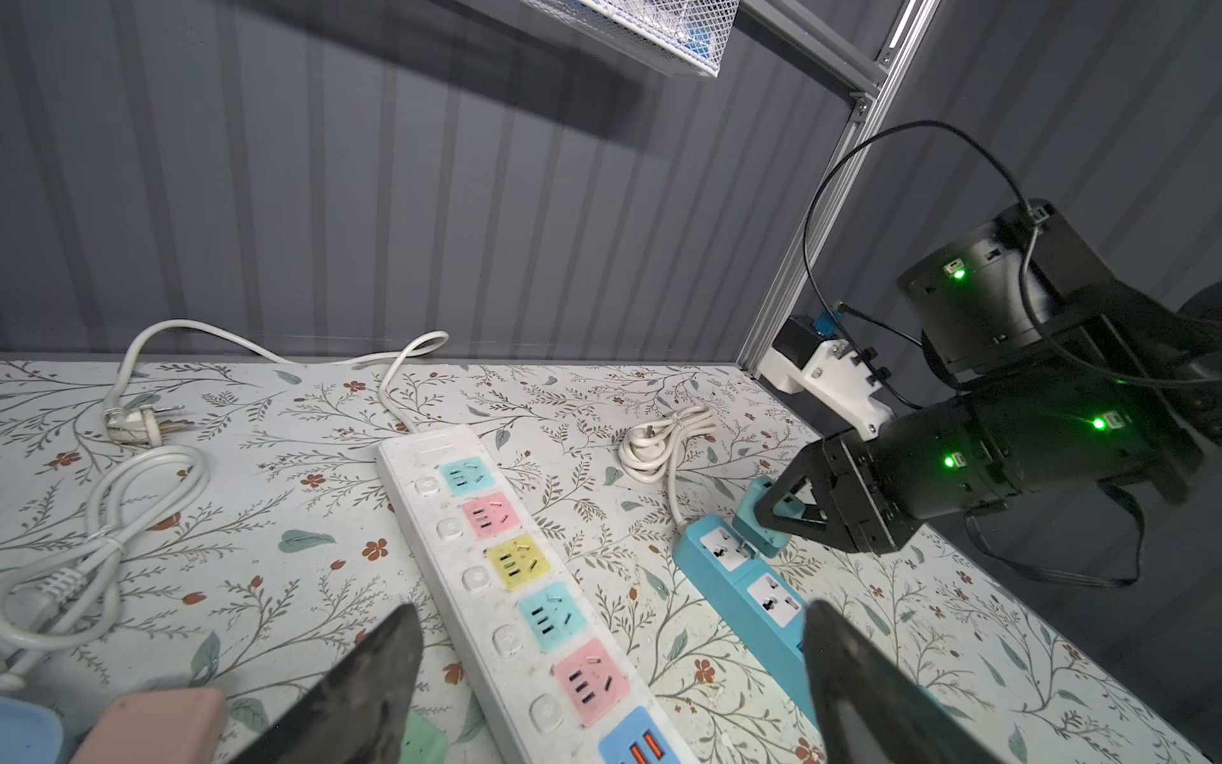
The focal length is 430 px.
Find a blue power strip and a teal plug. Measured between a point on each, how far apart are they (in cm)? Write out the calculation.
Blue power strip: at (740, 584), depth ≈ 33.2 cm
Teal plug: at (761, 537), depth ≈ 33.6 cm
Gap in the image plane ≈ 3.8 cm
Depth gap = 33.6 - 33.2 = 0.4 cm
Total distance = sqrt(gap in the image plane^2 + depth gap^2) = sqrt(3.8^2 + 0.4^2) = 3.8 cm
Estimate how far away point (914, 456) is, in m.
0.246
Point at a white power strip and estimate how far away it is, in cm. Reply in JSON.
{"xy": [570, 707], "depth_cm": 23.2}
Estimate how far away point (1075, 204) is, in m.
0.486
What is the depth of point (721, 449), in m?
0.543
